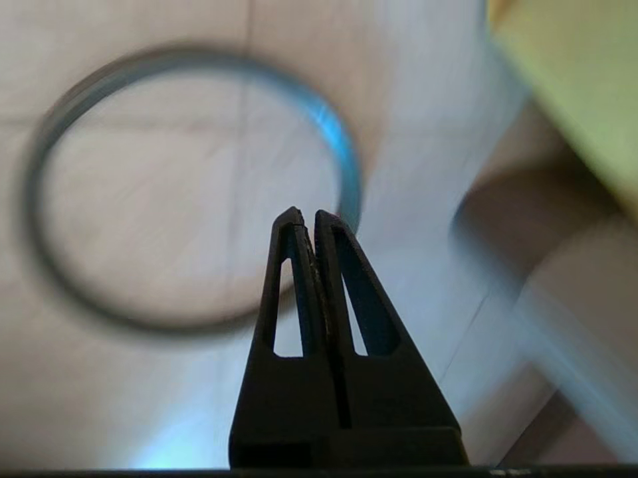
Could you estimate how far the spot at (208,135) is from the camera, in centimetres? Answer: 29.8 centimetres
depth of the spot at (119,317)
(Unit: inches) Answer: 14.3 inches
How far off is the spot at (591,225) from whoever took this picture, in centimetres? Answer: 32.9 centimetres
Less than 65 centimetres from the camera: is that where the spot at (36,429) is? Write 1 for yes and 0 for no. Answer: 1
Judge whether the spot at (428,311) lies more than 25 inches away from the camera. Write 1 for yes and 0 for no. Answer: 0
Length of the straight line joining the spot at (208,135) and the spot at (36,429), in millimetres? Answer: 364 millimetres
